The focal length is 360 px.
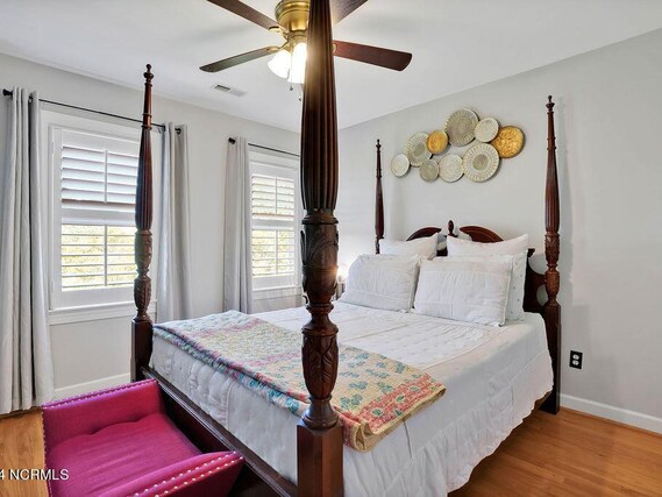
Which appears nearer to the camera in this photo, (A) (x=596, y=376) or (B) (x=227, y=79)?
(A) (x=596, y=376)

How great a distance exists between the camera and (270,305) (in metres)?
4.10

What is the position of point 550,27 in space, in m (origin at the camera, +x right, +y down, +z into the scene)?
(1.37, -1.38, 2.22)

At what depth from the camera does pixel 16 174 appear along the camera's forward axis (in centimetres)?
248

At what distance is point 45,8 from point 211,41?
0.90 meters

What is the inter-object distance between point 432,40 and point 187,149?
2.31 meters

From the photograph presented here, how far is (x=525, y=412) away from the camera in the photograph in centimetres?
204

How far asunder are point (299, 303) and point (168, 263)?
1.69 meters

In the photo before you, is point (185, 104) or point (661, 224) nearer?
point (661, 224)

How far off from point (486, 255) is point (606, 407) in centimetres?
130

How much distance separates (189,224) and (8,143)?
134 cm

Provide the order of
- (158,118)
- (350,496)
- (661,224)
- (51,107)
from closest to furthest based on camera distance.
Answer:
(350,496) → (661,224) → (51,107) → (158,118)

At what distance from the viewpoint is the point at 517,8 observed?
2.03 meters

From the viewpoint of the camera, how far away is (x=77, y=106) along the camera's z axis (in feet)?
9.21

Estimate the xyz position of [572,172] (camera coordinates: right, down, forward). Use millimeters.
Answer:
(1771, -553, 2603)

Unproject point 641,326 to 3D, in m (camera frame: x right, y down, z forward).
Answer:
(2.04, 0.51, 2.34)

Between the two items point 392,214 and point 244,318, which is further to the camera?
point 392,214

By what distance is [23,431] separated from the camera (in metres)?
2.32

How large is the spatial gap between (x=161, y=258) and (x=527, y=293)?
3.10 metres

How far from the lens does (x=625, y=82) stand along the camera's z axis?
240cm

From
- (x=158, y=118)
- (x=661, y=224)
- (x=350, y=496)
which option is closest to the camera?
(x=350, y=496)

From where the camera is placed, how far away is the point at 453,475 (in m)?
1.42

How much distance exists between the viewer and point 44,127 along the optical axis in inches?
106
